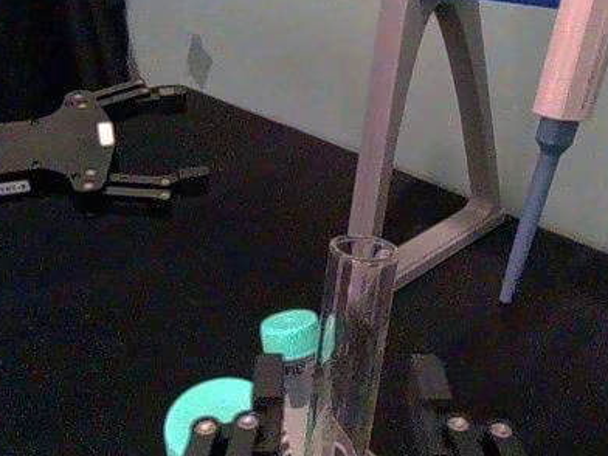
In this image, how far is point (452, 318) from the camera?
1.341 ft

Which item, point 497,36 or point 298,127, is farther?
point 298,127

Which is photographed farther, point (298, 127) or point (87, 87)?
point (87, 87)

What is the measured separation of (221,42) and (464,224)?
1.457 feet

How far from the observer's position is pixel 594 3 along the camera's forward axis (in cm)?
23.9

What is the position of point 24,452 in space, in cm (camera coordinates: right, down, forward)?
(-15.2, 12.1, 34.4)

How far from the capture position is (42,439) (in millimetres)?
350

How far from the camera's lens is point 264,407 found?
148 mm

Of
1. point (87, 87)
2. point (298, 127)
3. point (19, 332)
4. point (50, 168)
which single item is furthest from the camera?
point (87, 87)

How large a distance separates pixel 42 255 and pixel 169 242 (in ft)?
0.351

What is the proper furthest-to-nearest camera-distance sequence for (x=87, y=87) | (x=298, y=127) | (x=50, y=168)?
(x=87, y=87), (x=298, y=127), (x=50, y=168)

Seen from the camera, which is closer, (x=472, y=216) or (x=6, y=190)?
(x=6, y=190)

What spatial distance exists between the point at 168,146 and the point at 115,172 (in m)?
0.350

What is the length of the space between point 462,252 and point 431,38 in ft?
0.613

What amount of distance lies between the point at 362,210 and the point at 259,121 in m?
0.380

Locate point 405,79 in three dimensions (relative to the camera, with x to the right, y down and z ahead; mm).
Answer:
(62, -90, 365)

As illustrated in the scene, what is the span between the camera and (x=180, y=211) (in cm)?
56.5

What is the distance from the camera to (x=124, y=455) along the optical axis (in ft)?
1.101

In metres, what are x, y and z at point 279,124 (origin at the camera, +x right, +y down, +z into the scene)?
(-0.029, -0.125, 0.734)

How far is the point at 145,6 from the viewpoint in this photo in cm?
89.2

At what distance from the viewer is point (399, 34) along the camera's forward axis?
0.352 m

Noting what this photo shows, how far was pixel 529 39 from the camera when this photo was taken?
437 mm

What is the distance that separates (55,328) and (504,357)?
11.87 inches
